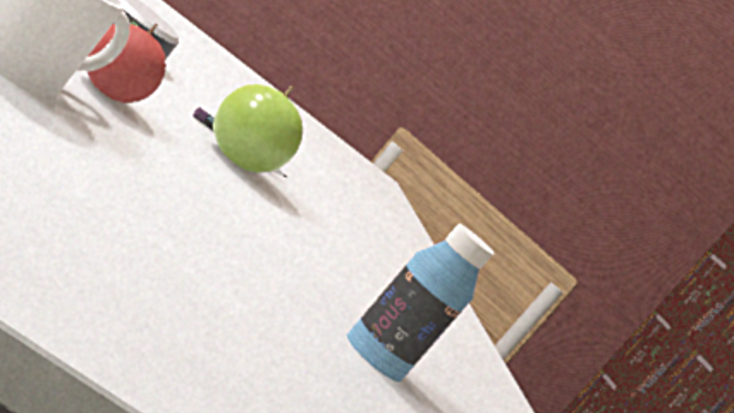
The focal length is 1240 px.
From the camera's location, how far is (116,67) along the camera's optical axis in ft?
2.90

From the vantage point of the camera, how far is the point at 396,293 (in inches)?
31.86

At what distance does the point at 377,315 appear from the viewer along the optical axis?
81.2cm

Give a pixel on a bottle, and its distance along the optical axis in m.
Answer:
(420, 303), 0.801 m

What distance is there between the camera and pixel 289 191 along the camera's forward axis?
3.608 feet

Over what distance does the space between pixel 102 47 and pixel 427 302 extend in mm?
302

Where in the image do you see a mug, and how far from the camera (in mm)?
(38, 16), 757 mm

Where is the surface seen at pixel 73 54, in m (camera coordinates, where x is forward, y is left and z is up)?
(0.782, 0.186, 0.096)

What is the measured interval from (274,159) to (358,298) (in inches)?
5.78

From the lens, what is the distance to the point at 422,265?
2.640 ft

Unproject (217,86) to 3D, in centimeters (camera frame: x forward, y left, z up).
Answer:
(129.7, 15.7, 12.5)

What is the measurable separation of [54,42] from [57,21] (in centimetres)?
1.4

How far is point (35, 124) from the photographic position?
0.73m

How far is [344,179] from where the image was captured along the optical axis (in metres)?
1.37

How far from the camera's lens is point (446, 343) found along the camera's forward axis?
1.03 meters
